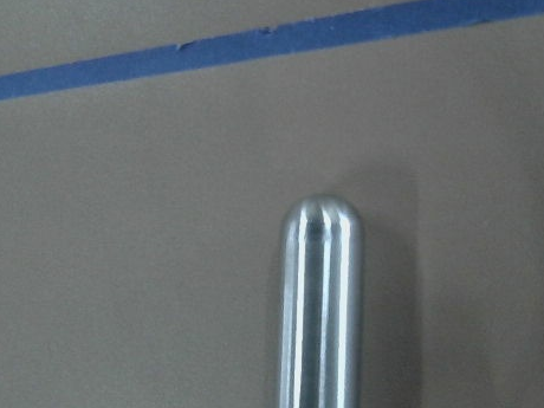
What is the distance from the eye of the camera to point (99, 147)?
0.201 meters

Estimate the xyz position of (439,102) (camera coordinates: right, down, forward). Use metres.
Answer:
(0.048, -0.029, 0.158)

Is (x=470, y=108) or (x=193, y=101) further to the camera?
(x=193, y=101)

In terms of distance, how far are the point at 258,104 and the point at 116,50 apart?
0.060 m

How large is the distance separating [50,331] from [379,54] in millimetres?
155

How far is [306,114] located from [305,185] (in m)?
0.022

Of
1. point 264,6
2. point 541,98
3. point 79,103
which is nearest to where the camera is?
point 541,98

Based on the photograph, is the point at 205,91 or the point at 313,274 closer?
the point at 313,274

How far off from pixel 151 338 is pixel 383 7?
0.133 metres

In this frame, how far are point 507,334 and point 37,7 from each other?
0.656 ft

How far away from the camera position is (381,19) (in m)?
0.163

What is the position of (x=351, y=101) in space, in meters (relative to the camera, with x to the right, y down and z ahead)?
(0.024, -0.031, 0.167)

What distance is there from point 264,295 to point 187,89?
7.4 cm

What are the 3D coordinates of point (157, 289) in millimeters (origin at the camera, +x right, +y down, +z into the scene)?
(-40, 30, 192)

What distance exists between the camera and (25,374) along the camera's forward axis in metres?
0.213

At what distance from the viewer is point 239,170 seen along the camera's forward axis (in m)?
0.181

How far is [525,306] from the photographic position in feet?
0.490

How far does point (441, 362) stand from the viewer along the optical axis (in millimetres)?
157

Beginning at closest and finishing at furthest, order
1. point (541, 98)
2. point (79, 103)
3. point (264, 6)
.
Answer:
point (541, 98)
point (264, 6)
point (79, 103)

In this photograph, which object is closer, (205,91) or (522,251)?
(522,251)

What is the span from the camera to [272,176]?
0.579 ft

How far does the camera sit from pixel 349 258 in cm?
16.1

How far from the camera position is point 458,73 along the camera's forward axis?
156 millimetres
